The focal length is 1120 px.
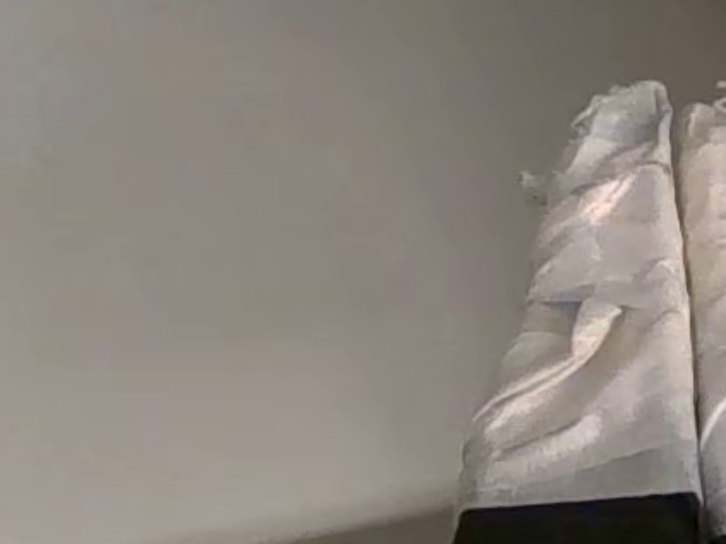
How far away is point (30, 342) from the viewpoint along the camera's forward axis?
0.449 meters

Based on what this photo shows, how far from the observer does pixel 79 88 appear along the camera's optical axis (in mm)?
552

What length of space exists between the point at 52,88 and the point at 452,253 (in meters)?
0.203

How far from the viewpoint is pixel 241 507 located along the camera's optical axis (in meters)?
0.417

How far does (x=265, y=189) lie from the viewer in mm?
528

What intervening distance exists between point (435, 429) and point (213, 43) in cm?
25.3

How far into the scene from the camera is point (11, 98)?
53.8 cm

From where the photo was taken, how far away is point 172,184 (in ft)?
1.701

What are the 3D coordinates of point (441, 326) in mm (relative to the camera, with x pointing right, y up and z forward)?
(35, -23, 490)

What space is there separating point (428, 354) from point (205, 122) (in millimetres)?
165

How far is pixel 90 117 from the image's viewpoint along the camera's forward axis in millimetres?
538

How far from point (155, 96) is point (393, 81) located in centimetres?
12.4

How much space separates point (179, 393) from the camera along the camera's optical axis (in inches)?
17.50

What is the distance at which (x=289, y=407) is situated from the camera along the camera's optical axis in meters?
0.449

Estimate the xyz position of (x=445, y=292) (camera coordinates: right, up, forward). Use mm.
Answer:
(38, -9, 503)

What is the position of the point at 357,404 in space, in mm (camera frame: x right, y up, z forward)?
(0, -51, 455)
